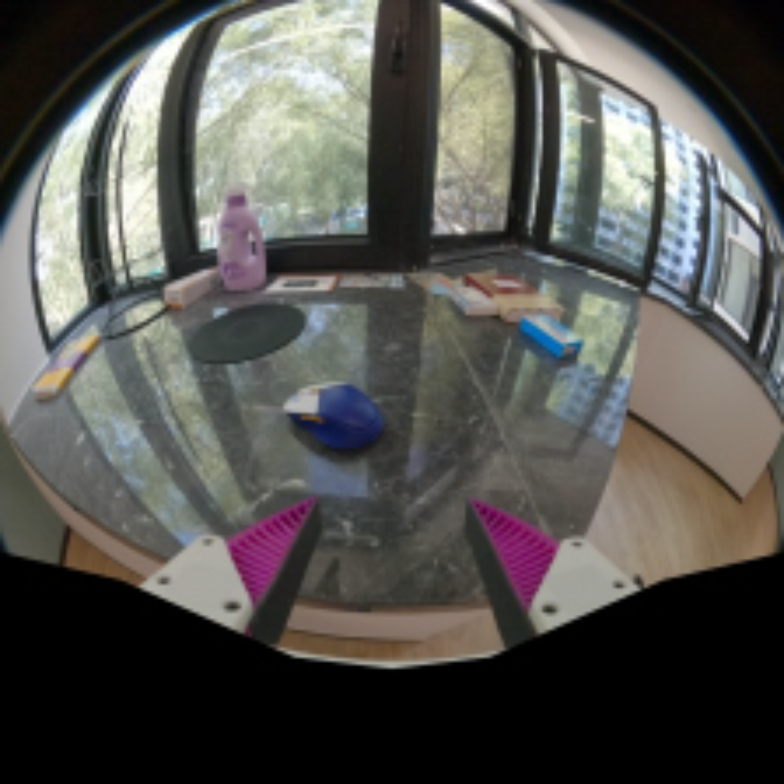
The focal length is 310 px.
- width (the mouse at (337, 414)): 6 cm
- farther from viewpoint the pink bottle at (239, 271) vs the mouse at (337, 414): the pink bottle
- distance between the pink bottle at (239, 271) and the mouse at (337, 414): 54 cm
